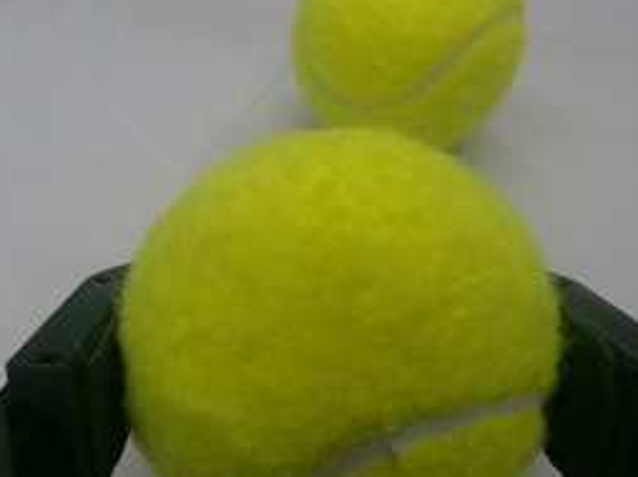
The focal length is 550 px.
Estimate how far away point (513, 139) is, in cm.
18.5
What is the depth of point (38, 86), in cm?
21.1
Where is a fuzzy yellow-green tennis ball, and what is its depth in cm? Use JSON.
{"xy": [405, 48], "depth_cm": 13.3}
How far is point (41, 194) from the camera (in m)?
0.173
